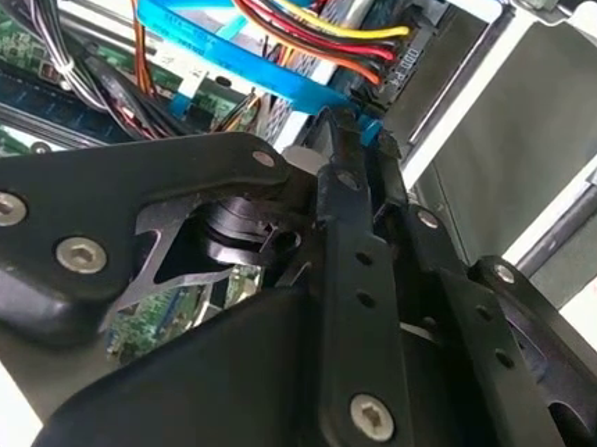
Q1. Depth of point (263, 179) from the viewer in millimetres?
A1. Approx. 106 millimeters

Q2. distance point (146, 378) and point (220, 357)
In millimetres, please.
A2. Approx. 10 millimeters

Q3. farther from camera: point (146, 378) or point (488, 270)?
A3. Point (488, 270)

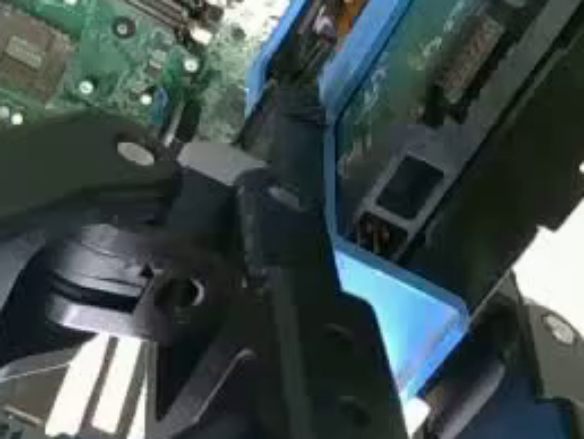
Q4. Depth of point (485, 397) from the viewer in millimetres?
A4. Approx. 123 millimeters

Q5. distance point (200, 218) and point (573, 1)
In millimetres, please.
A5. Approx. 54 millimeters

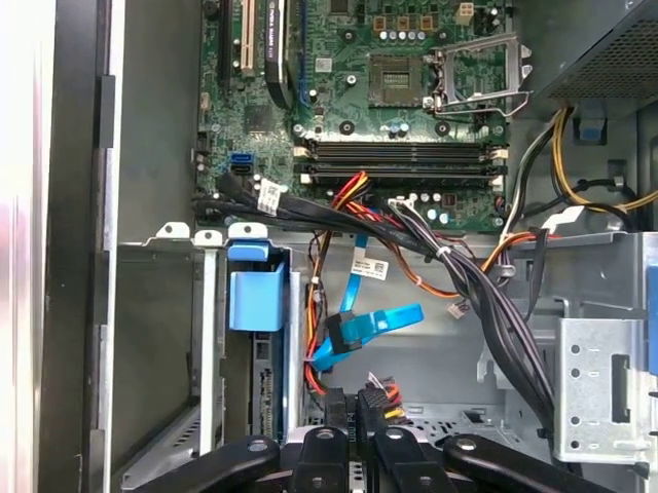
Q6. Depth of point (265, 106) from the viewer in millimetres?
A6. Approx. 326 millimeters

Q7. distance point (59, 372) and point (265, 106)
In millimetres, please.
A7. Approx. 238 millimeters

